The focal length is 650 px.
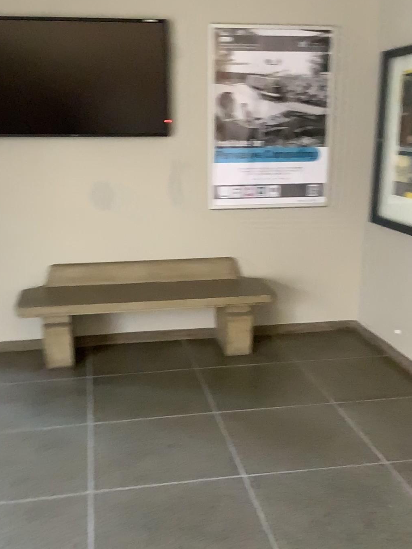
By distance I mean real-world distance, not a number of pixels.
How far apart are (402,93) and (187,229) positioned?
5.57 ft

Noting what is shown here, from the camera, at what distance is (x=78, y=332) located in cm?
457

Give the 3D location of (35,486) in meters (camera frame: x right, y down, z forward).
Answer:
(-0.75, 0.94, 2.82)

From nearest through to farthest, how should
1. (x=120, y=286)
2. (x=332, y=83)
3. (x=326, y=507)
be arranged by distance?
(x=326, y=507)
(x=120, y=286)
(x=332, y=83)

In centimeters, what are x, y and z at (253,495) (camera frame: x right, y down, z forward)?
(20, 95, 274)

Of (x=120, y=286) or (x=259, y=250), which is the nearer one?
(x=120, y=286)

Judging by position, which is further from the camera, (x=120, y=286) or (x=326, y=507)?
(x=120, y=286)

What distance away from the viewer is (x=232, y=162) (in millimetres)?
4616

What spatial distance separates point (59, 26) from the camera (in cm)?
416

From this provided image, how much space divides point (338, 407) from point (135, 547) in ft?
5.19

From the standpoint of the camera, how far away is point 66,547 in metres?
2.42

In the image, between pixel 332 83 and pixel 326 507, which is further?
pixel 332 83

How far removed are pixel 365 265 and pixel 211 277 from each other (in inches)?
45.7

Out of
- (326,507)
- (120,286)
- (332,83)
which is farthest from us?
(332,83)

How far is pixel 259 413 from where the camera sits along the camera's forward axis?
11.6 ft

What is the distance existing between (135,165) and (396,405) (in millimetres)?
2335

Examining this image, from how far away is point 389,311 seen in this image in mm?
4355

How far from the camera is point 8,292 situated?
178 inches

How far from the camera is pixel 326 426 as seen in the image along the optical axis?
11.1 feet

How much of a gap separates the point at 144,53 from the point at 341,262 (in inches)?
82.1

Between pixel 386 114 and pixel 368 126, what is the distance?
43cm

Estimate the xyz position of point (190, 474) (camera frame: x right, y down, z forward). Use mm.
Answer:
(-73, 912, 2912)

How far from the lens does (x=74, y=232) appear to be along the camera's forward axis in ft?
14.9
